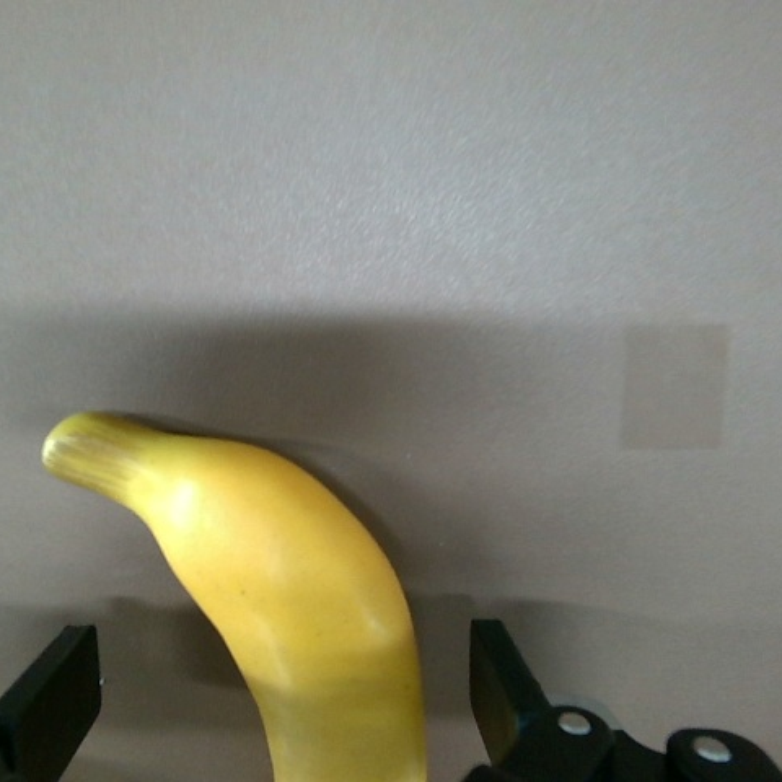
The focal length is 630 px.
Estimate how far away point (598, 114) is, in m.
0.136
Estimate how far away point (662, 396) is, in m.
0.146
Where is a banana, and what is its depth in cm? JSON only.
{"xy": [292, 579], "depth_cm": 12.6}
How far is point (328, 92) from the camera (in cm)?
13.7
